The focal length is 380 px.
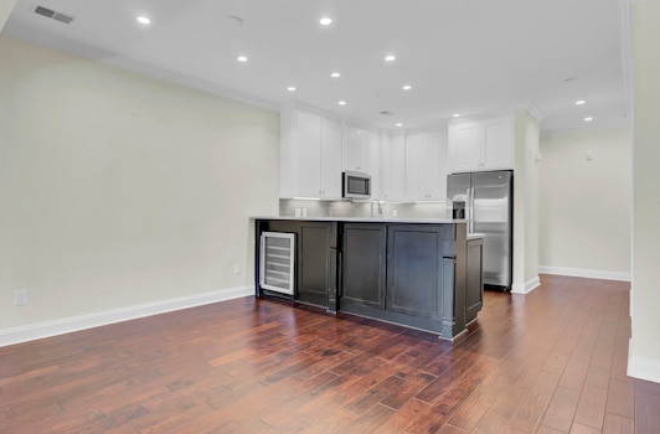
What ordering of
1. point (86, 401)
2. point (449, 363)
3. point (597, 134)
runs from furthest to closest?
point (597, 134) → point (449, 363) → point (86, 401)

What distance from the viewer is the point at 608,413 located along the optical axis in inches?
86.7

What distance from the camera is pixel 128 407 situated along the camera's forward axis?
2.11 m

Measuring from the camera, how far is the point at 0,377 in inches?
95.4

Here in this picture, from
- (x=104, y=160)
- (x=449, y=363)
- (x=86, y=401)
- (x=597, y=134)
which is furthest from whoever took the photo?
(x=597, y=134)

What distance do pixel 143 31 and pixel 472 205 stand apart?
4.87m

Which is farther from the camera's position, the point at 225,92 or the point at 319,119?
the point at 319,119

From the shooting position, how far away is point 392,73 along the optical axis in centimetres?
419

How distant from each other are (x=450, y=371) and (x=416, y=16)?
2.66m

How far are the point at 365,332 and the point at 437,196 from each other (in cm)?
381

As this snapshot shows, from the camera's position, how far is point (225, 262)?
15.5 ft

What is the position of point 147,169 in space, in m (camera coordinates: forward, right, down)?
(3.95, -1.96, -0.51)

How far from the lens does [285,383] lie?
2.45 meters

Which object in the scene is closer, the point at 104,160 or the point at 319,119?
the point at 104,160

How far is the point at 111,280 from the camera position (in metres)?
3.67

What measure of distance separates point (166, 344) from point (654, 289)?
3.65 m

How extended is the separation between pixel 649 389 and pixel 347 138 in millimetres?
4824

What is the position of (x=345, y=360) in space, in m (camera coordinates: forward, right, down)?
(2.87, 0.11, 1.09)

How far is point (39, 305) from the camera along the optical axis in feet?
10.4

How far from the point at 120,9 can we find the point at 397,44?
7.45ft

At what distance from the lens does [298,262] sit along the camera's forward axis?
4656 mm

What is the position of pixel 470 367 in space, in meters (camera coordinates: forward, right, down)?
(2.80, 1.02, 1.10)

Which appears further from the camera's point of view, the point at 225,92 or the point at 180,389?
the point at 225,92
